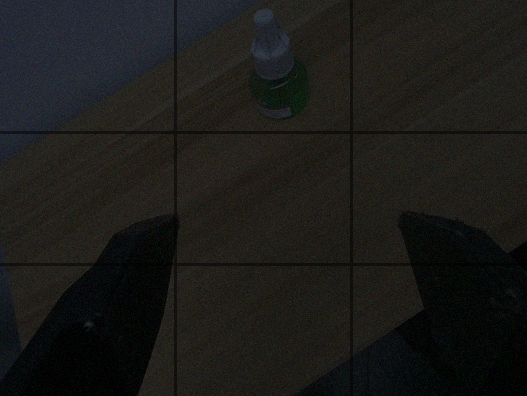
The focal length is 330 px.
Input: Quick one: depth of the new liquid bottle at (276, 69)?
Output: 24.3 cm
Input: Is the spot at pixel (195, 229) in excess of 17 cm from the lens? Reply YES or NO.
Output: YES
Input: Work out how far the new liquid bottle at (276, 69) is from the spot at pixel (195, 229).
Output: 13.9 cm
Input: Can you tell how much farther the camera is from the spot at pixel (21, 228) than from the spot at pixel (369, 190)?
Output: 7.3 cm
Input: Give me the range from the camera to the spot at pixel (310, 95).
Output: 28.2 cm
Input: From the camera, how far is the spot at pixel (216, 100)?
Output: 30.4 cm
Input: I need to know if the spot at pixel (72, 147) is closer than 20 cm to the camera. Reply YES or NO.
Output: NO
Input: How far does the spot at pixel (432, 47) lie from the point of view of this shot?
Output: 26.9 cm
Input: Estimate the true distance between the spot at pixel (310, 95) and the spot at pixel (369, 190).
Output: 10.0 cm
